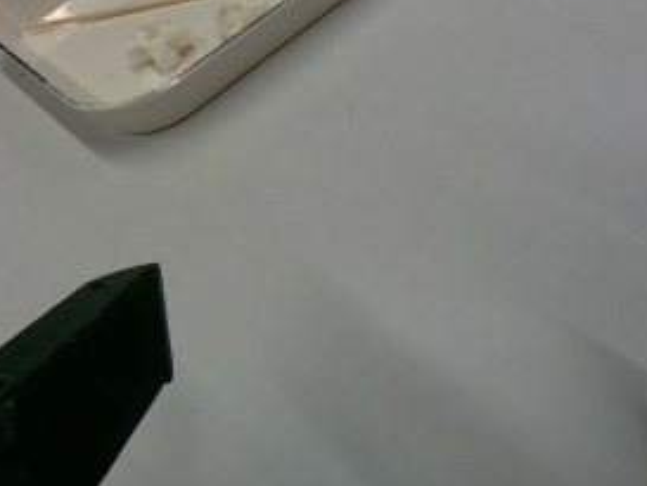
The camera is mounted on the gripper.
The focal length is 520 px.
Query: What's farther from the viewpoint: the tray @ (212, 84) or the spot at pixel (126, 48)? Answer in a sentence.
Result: For the tray @ (212, 84) versus the spot at pixel (126, 48), the deeper object is the spot at pixel (126, 48).
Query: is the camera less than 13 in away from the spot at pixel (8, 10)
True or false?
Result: True.
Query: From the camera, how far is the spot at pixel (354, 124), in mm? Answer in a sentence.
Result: The spot at pixel (354, 124) is at a depth of 171 mm.
